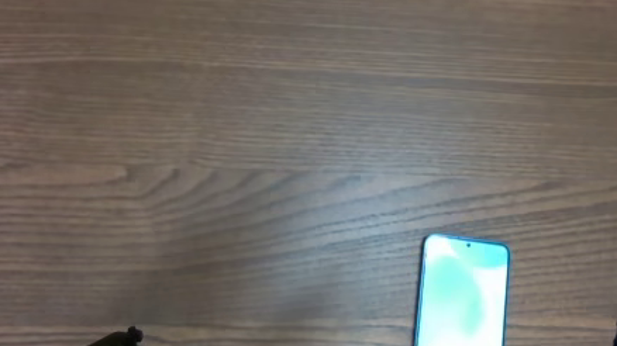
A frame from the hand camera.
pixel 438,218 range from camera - 383 millimetres
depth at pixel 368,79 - 407 millimetres
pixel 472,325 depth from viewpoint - 357 millimetres
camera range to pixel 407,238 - 378 millimetres
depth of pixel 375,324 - 362 millimetres
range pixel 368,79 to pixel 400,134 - 57 millimetres
